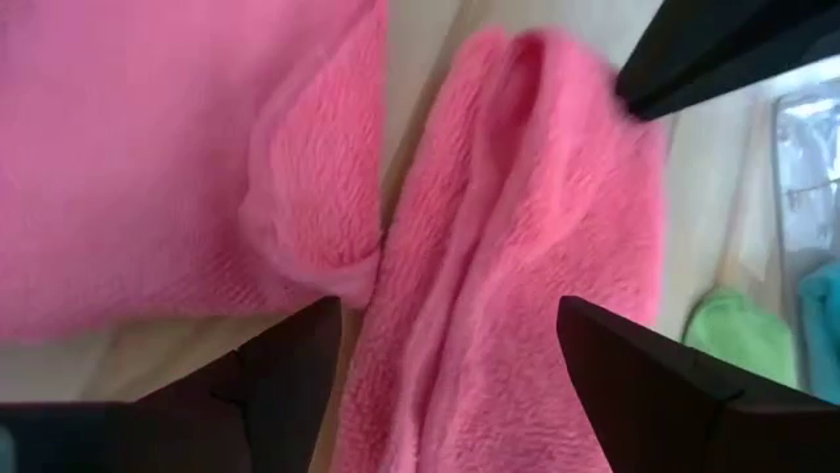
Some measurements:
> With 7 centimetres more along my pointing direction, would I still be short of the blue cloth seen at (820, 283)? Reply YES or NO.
YES
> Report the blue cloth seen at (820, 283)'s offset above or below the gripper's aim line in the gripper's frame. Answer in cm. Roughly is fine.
7 centimetres down
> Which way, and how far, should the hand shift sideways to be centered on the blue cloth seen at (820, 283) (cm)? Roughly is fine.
26 centimetres to the right
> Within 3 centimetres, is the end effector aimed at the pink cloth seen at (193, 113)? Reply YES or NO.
NO
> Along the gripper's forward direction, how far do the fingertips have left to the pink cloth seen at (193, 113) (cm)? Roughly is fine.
1 centimetre
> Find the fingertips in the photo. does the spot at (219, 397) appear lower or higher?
lower
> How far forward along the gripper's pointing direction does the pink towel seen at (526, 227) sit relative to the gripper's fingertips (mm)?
15 millimetres
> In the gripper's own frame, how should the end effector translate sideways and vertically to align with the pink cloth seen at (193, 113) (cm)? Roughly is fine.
6 centimetres to the left / 5 centimetres up
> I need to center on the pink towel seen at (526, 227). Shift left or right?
right
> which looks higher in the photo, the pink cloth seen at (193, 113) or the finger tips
the pink cloth seen at (193, 113)
